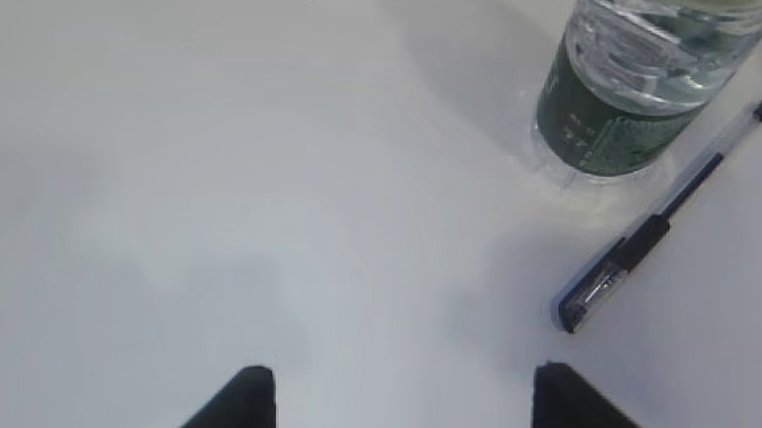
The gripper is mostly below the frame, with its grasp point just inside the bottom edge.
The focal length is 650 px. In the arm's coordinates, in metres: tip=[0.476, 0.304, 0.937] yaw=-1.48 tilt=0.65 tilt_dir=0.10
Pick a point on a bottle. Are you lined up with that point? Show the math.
Bottle: at (655, 64)
Where the gripper would land, going straight down: (400, 422)
Offset right in the picture ~ 0.080 m
Offset up in the picture ~ 0.108 m
Picture right, in the arm's axes = (cos(yaw), sin(yaw)) = (cos(-1.48), sin(-1.48)) = (0.091, -0.996)
Picture up, in the arm's axes = (-sin(yaw), cos(yaw)) = (0.996, 0.091)
Move = offset right * picture right + offset up * picture up = 0.080 * (0.091, -0.996) + 0.108 * (0.996, 0.091) = (0.115, -0.070) m
Target = tip + move = (0.476, 0.304) + (0.115, -0.070) = (0.591, 0.234) m
Length of the move = sqrt(0.115**2 + (-0.070)**2) = 0.135 m
Lined up (within 0.02 m)? 0.135 >= 0.02, so no
